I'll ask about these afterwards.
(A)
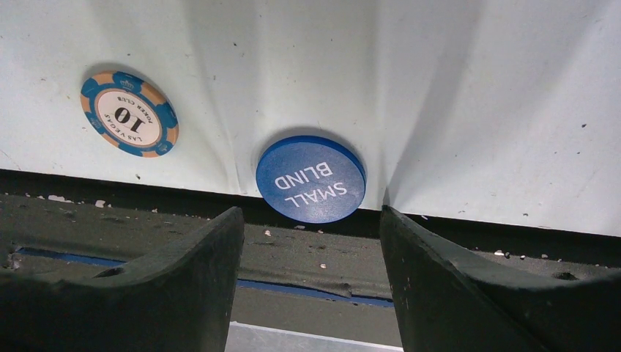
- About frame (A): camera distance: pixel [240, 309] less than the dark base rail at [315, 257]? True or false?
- False.
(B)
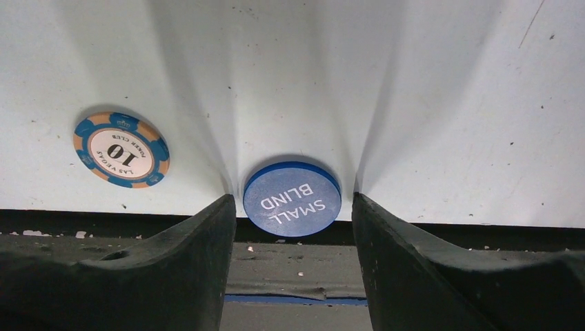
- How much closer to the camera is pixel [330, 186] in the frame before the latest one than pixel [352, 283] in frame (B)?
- 0.054 metres.
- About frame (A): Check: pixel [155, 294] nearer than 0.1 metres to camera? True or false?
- True.
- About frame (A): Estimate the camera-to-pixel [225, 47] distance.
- Approx. 0.106 metres.
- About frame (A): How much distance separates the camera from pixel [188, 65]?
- Approx. 0.113 metres.
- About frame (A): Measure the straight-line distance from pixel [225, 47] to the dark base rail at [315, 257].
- Approx. 0.117 metres.
